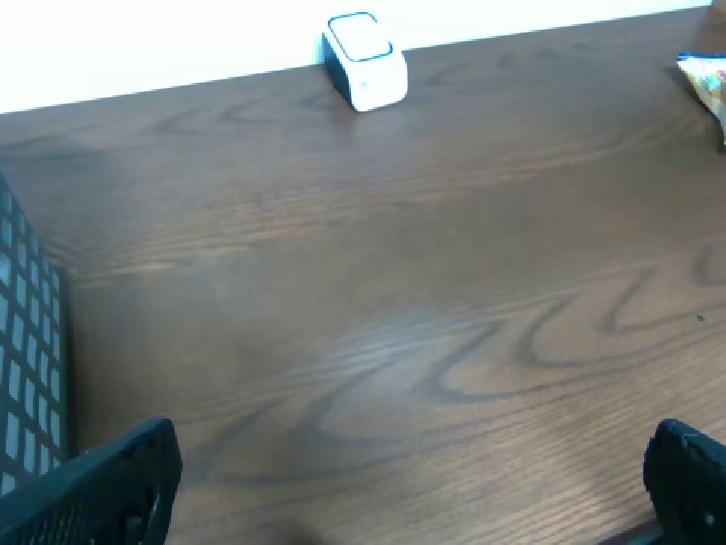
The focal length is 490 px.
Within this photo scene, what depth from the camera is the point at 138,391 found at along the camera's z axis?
1.419ft

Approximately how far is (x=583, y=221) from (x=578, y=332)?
0.157m

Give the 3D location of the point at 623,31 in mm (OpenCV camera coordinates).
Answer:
(484, -449, 863)

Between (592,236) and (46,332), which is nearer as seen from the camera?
(46,332)

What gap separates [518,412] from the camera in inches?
16.28

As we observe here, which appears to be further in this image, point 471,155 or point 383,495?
point 471,155

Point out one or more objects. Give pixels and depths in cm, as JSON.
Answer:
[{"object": "scanner", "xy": [365, 61], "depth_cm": 65.1}]

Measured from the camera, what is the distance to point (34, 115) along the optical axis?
68.2cm

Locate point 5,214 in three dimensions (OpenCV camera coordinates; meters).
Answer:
(-0.252, -0.041, 0.371)

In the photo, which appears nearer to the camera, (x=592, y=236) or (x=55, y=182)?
(x=592, y=236)

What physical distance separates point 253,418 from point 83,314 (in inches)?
7.89

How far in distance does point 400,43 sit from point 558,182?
0.375 m

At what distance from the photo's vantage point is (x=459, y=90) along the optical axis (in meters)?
0.725

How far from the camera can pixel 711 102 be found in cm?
66.6

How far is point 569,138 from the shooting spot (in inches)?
25.66

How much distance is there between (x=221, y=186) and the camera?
593mm

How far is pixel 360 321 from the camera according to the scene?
0.473m

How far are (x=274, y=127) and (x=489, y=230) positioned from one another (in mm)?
320
